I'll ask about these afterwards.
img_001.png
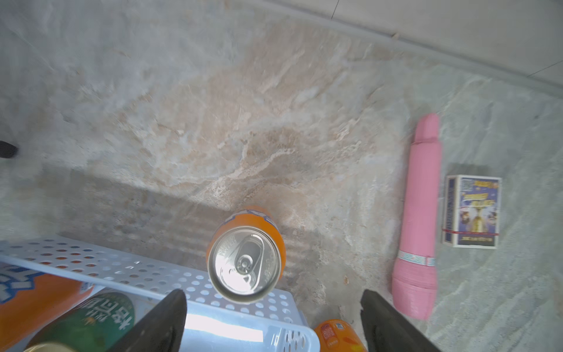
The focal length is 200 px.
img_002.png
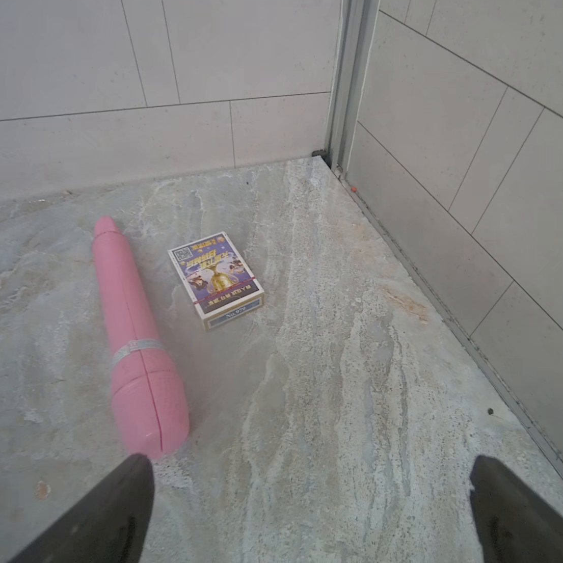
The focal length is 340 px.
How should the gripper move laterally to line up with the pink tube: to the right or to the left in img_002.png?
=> Left
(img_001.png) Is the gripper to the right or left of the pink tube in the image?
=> Left
